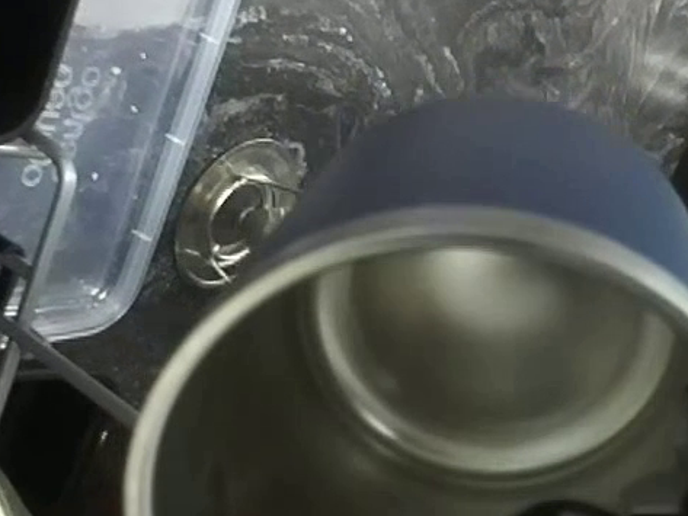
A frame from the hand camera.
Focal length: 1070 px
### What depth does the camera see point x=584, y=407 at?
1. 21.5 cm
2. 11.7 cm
1.

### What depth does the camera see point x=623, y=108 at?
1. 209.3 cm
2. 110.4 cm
2.

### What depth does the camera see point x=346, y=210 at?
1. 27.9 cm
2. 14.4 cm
2.

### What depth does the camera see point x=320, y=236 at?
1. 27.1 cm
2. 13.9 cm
2.

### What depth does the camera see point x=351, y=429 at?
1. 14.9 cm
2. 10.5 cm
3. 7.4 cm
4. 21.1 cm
4.

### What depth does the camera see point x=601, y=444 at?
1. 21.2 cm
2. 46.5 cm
1.

